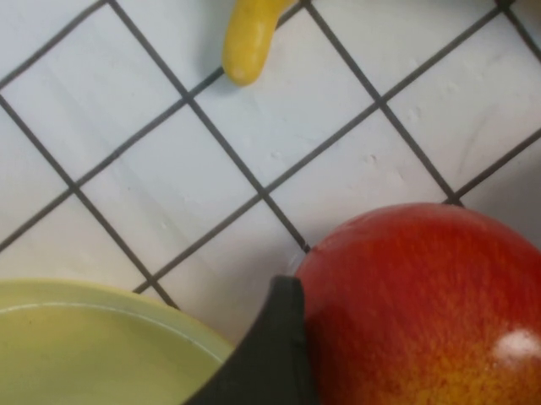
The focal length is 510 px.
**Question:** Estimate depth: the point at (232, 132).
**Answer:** 6.7 inches.

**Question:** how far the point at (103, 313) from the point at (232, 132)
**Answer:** 2.9 inches.

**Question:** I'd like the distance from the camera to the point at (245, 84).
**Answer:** 6.4 inches.

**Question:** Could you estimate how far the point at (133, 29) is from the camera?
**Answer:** 6.6 inches.

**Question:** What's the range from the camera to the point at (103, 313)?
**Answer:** 6.7 inches.

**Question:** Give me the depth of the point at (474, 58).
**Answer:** 6.6 inches.

